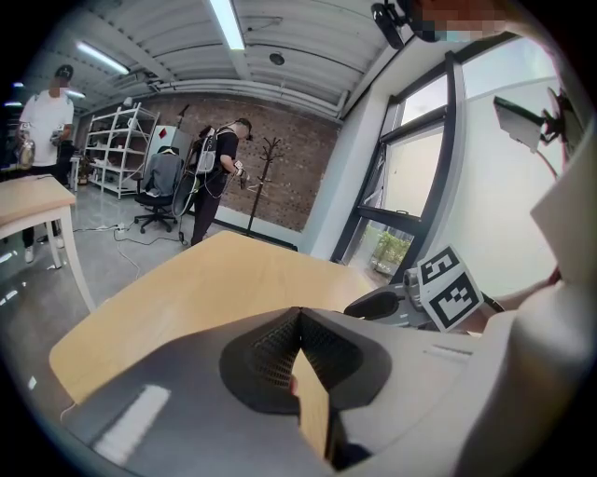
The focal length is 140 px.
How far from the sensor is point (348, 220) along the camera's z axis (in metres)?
1.483

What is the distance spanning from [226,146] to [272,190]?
53.47 inches

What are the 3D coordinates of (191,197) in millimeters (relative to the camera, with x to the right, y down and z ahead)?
(-955, -375, 1056)

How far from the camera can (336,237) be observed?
1544 millimetres

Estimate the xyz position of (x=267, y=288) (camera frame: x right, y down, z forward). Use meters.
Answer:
(-0.072, 0.116, 0.312)

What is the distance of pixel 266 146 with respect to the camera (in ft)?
7.088

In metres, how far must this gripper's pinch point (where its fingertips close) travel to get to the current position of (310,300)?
0.232

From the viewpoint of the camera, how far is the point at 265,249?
50.8 centimetres

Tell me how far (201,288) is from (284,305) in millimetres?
171

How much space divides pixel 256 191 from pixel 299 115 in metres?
1.586

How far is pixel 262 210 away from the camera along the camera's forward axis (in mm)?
2503

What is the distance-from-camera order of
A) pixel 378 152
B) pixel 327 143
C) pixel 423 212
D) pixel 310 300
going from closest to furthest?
pixel 310 300
pixel 423 212
pixel 378 152
pixel 327 143

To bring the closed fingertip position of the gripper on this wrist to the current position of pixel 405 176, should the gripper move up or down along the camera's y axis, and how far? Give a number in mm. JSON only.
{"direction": "up", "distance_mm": 602}

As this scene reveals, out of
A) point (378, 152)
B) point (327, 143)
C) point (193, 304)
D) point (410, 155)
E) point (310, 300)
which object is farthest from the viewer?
point (327, 143)

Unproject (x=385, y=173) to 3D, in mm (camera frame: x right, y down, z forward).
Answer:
(919, -685, 1260)

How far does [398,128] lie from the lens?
0.921m

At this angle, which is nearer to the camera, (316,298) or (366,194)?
(316,298)

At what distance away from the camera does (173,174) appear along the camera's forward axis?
4.721 feet

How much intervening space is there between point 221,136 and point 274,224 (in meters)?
1.722

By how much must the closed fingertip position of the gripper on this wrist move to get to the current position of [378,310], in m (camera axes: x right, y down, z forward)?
(0.135, 0.076, 0.105)

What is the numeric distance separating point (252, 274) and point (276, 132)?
2.621 metres

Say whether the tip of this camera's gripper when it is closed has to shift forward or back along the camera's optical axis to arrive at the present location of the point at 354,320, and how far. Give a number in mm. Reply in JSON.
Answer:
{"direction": "back", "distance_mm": 32}

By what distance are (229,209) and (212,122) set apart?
1717mm

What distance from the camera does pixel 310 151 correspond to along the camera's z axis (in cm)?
222.7

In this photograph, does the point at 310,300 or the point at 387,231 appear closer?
the point at 310,300

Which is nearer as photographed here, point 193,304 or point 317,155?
point 193,304

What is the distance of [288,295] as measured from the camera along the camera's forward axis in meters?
0.312
